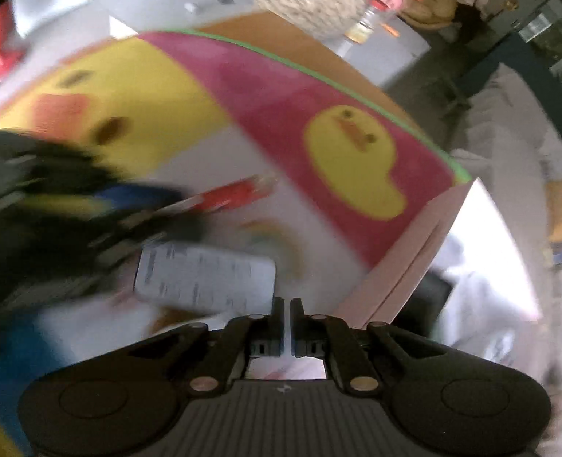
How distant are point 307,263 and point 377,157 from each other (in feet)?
0.466

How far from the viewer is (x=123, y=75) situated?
0.185 meters

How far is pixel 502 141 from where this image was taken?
77.2 cm

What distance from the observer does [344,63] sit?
317 mm

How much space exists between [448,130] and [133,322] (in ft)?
5.824

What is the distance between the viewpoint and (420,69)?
5.128 feet

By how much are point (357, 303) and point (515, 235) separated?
2.201ft

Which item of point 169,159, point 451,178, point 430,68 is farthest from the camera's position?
point 430,68

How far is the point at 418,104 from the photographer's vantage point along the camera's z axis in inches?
52.42

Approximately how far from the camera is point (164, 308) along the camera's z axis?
0.150 meters

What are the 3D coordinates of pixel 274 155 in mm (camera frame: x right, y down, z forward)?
(-5, -59, 213)

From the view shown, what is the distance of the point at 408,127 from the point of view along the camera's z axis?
30.2cm

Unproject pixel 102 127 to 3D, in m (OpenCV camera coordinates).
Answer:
(-0.136, -0.079, 0.165)

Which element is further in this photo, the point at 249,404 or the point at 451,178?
the point at 451,178

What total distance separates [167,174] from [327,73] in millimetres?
230

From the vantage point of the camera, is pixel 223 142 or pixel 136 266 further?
pixel 223 142

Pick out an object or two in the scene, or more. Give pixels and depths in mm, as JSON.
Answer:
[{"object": "red tube", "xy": [230, 196], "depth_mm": 179}, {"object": "box", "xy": [419, 249], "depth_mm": 168}, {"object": "white printed pack", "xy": [208, 278], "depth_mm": 156}]

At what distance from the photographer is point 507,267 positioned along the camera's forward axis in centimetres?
20.8
